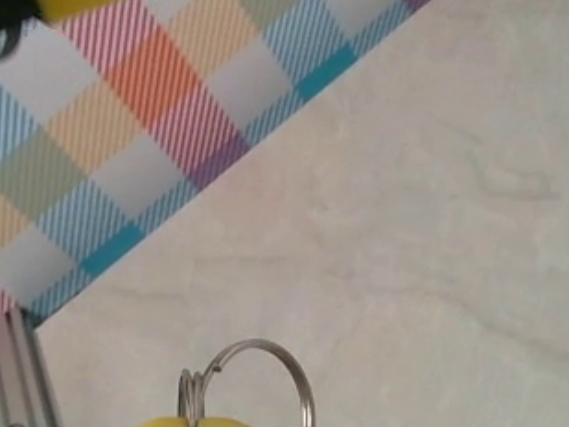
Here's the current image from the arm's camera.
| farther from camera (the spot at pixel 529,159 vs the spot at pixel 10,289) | The spot at pixel 10,289. |
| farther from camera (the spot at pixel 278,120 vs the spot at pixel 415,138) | The spot at pixel 278,120. |
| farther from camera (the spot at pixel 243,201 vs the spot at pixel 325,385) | The spot at pixel 243,201. |
